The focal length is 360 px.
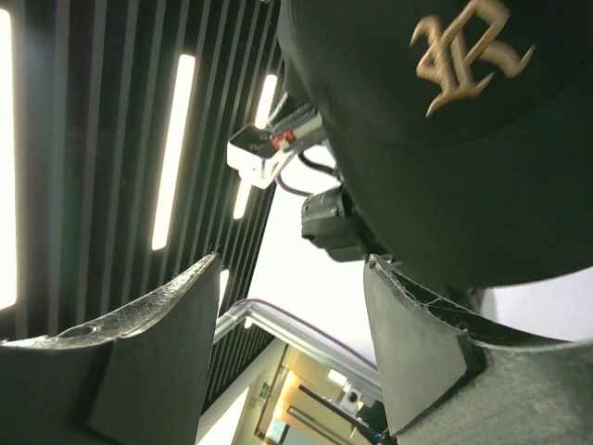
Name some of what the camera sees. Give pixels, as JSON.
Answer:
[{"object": "black cap", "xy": [445, 139]}]

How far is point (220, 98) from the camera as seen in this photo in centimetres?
229.0

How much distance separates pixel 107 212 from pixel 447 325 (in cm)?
204.9

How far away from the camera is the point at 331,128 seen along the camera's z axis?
0.178 m

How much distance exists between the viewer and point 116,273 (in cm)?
215.4

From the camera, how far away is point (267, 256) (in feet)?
2.895

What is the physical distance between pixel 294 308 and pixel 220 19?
1831 mm

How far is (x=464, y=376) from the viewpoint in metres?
0.062

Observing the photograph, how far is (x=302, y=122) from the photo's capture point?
0.255 m

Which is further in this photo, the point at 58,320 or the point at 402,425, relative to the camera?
the point at 58,320

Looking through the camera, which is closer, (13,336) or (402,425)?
(402,425)

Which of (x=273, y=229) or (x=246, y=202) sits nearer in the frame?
(x=273, y=229)

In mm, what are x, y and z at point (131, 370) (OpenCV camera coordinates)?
(-31, 28, 67)

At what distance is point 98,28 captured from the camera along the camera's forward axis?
1.422m

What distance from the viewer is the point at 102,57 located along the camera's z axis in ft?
4.941

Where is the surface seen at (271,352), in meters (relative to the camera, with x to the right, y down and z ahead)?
(-0.283, 1.488, 4.163)

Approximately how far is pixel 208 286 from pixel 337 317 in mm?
750

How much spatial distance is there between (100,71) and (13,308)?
1091 millimetres
